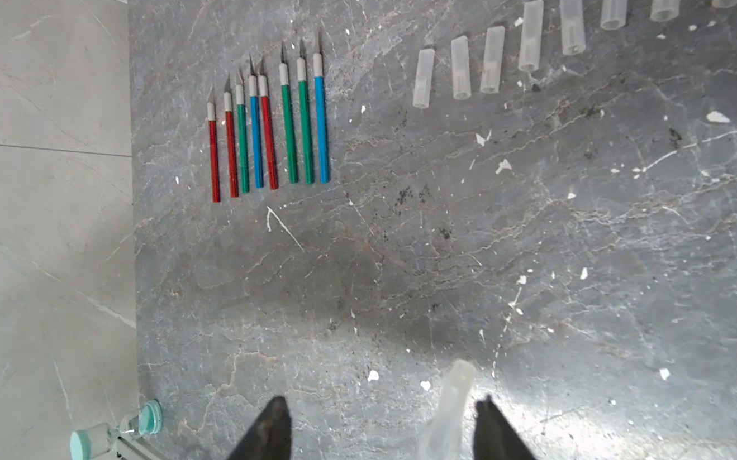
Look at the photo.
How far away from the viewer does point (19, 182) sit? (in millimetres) Point (19, 182) sits about 582 millimetres away.
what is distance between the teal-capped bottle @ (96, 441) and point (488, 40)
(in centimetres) I get 64.9 centimetres.
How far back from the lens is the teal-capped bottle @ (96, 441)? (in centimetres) About 53.4 centimetres from the camera.
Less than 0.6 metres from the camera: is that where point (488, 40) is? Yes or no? yes
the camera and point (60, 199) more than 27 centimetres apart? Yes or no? yes
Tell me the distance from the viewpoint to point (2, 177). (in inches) Depth: 22.4 inches.
